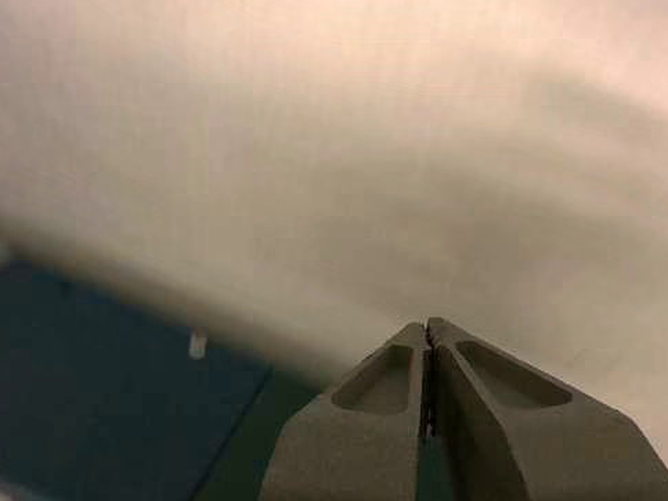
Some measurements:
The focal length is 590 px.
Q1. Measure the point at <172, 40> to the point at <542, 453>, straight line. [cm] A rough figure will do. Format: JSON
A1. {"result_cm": 16}

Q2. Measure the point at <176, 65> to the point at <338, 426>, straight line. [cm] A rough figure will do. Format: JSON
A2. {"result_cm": 14}

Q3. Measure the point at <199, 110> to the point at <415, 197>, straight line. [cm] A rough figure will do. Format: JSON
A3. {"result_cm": 7}

